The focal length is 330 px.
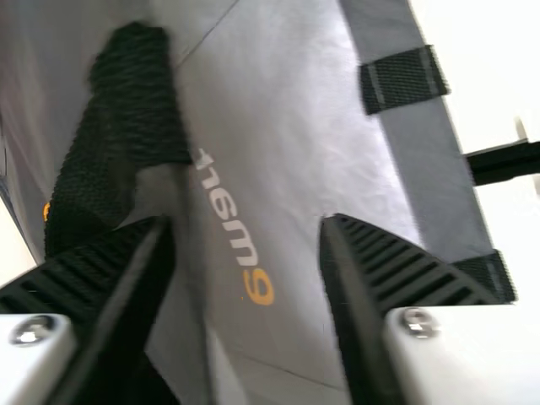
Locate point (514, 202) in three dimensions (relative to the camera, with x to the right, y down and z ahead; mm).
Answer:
(288, 1, 387)

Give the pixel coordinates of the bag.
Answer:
(287,169)

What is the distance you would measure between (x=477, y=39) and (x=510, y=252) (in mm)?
260

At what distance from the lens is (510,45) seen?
0.335 meters

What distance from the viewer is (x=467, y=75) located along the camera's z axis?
1.219 ft

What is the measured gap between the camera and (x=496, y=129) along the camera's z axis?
372 mm

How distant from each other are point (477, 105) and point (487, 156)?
0.200ft

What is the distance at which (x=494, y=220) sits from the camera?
1.354 ft

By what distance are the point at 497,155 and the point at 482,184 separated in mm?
40

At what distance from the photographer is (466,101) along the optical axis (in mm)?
383

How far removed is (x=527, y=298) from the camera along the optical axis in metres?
0.422

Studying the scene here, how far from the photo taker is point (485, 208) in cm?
41.4

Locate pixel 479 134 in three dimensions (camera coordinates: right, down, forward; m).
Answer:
(0.246, -0.079, 0.386)

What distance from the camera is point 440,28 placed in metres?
0.371

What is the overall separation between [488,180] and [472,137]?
0.055 m
